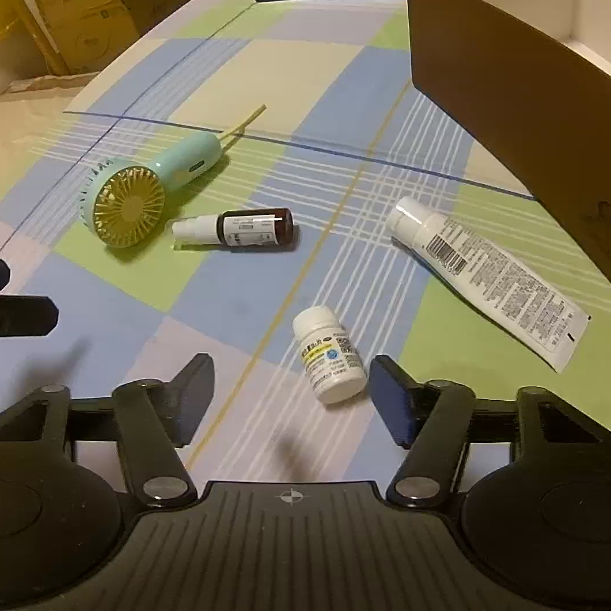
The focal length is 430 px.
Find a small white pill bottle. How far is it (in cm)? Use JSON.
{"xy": [335, 372], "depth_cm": 20.1}
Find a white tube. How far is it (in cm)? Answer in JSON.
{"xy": [482, 271], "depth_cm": 23.3}
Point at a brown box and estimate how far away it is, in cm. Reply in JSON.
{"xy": [95, 11], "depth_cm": 101.5}
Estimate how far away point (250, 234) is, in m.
0.28
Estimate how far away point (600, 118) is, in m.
0.18
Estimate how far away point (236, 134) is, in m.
0.37
